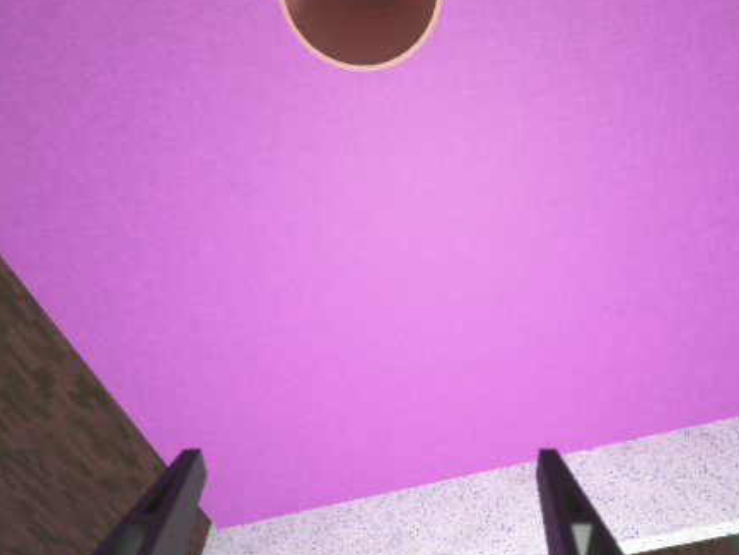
depth order pixel [222, 531] vs pixel [362, 304] - farther: pixel [222, 531]
farther-by pixel [463, 420] vs pixel [137, 210]: 11.8 cm
farther target (pixel [704, 108], pixel [506, 381]): pixel [506, 381]
pixel [620, 364] distance from viewpoint: 59.1 cm
